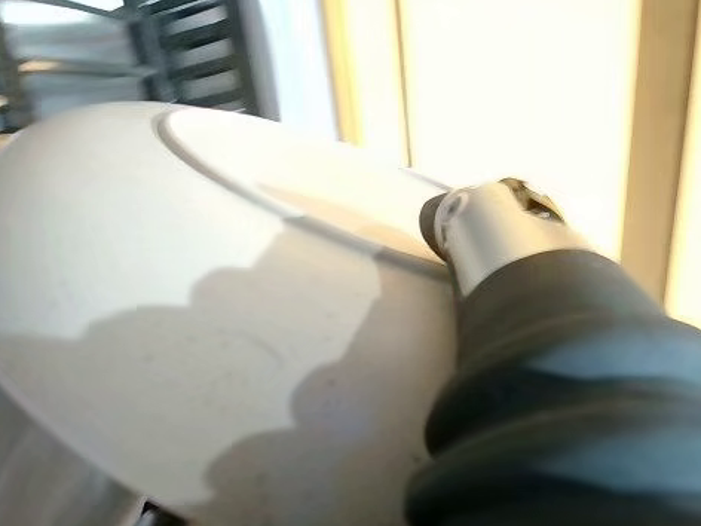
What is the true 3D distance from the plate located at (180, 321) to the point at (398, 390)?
Approximately 3.8 centimeters.

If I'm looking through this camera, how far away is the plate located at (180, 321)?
7.5 centimeters, roughly.

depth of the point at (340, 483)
The camera is 6.9 centimeters from the point at (340, 483).

